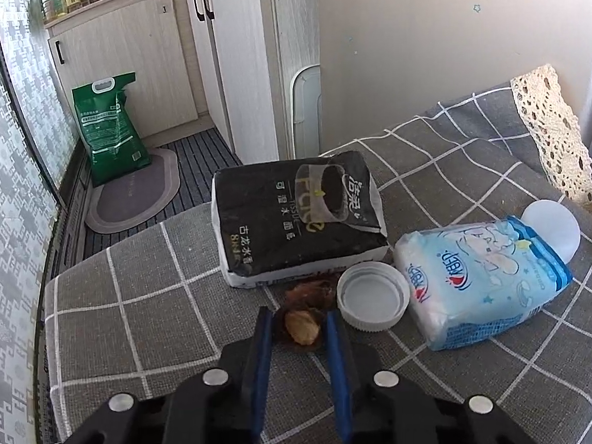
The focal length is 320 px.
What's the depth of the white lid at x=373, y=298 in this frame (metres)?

Approx. 0.125 m

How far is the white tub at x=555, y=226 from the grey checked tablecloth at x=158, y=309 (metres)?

Approx. 0.202 m

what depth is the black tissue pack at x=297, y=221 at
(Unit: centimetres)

Approx. 13.5 cm

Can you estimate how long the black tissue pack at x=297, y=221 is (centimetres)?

Approx. 7.7 cm

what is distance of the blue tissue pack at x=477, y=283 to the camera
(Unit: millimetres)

Approx. 110 mm

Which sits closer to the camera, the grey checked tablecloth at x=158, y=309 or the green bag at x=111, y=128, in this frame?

The grey checked tablecloth

